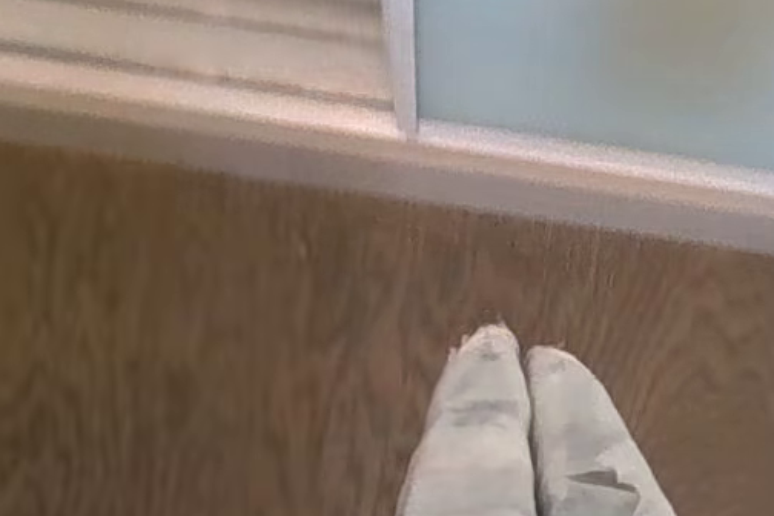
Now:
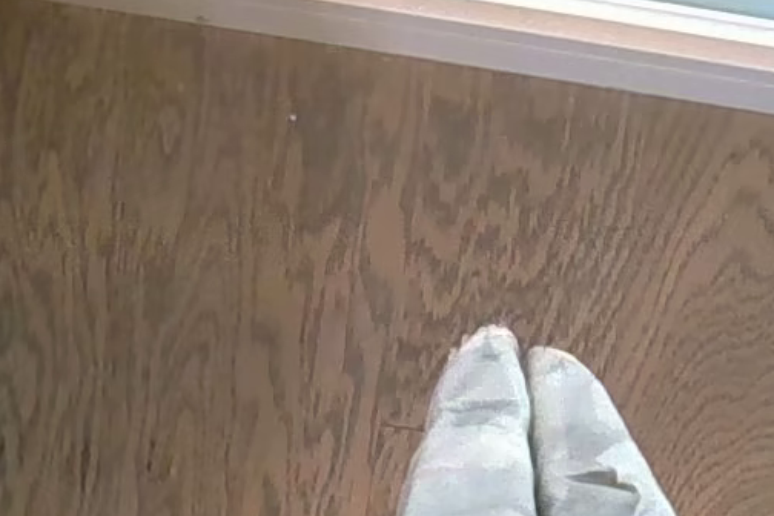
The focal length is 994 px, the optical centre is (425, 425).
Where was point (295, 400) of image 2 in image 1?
[300, 501]
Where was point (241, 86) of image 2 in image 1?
[257, 224]
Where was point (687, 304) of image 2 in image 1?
[657, 414]
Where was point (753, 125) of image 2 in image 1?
[710, 256]
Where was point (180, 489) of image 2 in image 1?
out of view
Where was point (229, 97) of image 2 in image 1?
[246, 233]
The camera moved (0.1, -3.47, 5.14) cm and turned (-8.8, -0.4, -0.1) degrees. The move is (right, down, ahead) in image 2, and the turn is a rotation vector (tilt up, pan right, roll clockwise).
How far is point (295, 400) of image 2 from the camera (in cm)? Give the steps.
Match in image 1: (300, 501)
Lens distortion: small
Without the rotation = (300, 501) rotated by (8.8, 0.4, 0.1) degrees = (307, 348)
Disparity in y = 348 - 400 = -52 px
Pixels from centre = 348 - 425 = -77 px
Depth = (focal length × move down - pixels from centre × move ahead) / disparity = (994 × (-3.47) - (-77) × 5.14) / (-52) = (-3449.18 - (-395.78)) / (-52) = -3053.4 / (-52) = 58.7 cm
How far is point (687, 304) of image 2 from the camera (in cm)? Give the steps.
Match in image 1: (657, 414)
Lens distortion: small
Without the rotation = (657, 414) rotated by (8.8, 0.4, 0.1) degrees = (668, 260)
Disparity in y = 260 - 304 = -44 px
Pixels from centre = 260 - 425 = -165 px
Depth = (focal length × move down - pixels from centre × move ahead) / disparity = (994 × (-3.47) - (-165) × 5.14) / (-44) = (-3449.18 - (-848.1)) / (-44) = -2601.08 / (-44) = 59.1 cm
